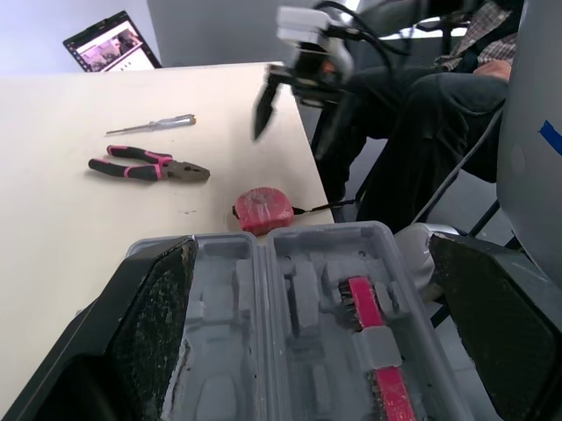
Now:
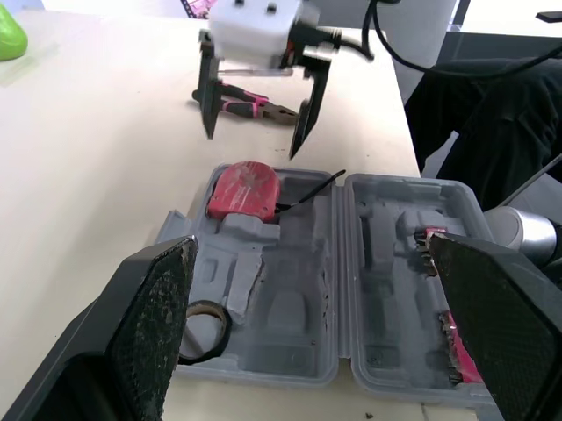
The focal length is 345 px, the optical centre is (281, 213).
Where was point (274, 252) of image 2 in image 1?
[199, 333]
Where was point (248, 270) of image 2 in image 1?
hidden
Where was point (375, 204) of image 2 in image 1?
[299, 258]
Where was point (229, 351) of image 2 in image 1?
out of view
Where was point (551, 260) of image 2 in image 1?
hidden
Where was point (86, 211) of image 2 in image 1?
out of view
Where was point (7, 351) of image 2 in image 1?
out of view
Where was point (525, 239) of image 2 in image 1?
hidden
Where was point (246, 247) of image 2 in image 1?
hidden
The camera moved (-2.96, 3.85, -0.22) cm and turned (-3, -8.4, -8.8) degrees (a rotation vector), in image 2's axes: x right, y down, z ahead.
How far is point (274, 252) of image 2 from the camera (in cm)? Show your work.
In image 1: (199, 333)
Lens distortion: small
Corrected for the turn = (199, 333) rotated by (3, 8.4, 8.8) degrees = (237, 301)
Shift in y = 301 - 252 = 49 px
Pixels from centre = 301 - 213 = 88 px
Depth = (focal length * move down - pixels from centre * move ahead) / shift = (345 * 3.85 - 88 * (-0.22)) / 49 = (1328.25 - (-19.36)) / 49 = 1347.61 / 49 = 27.5 cm
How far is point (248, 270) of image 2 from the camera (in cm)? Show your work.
In image 1: hidden, so can't triangulate
Depth by eye: about 25.3 cm
